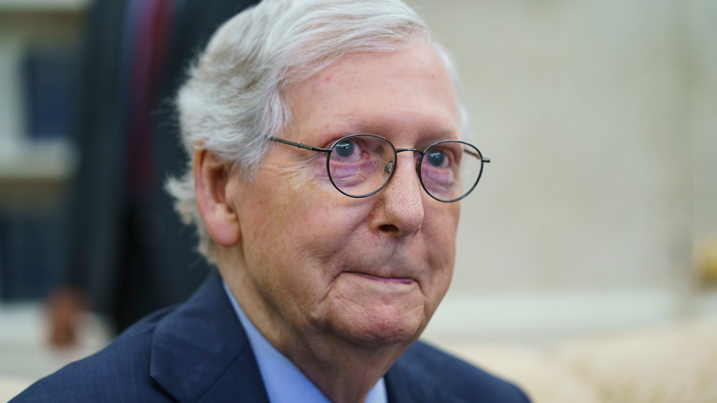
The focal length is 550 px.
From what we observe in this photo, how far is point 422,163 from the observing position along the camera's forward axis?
1.12 m

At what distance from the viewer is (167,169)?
86.7 inches

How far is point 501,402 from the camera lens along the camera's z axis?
149 cm

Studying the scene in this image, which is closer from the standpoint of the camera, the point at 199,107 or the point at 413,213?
the point at 413,213

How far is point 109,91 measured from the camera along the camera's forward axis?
8.05 feet

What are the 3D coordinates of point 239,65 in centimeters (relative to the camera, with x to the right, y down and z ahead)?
(-25, -29, 117)

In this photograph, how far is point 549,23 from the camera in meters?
3.20

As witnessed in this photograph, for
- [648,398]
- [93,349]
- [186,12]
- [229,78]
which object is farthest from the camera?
[93,349]

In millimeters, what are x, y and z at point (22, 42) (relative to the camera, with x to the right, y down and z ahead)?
(-2013, -957, 3293)

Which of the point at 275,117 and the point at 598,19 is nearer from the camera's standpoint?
the point at 275,117

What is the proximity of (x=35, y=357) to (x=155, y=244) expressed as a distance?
1.69 metres

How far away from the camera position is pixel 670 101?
3277 millimetres

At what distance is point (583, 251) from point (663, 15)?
4.82 ft

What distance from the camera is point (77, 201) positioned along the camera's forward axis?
2541 millimetres

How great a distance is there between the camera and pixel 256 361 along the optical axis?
115 centimetres

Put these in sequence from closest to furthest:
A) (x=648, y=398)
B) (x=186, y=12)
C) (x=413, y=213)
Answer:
(x=413, y=213) → (x=648, y=398) → (x=186, y=12)

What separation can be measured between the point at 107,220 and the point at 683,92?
10.6ft

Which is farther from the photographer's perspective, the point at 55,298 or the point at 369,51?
the point at 55,298

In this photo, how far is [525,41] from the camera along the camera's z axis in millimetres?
3197

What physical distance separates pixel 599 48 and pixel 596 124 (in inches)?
17.4

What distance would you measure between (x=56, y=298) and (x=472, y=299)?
7.14ft

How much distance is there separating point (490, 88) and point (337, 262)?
2.45m

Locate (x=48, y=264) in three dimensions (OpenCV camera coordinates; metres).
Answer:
(-1.95, 0.40, 3.45)
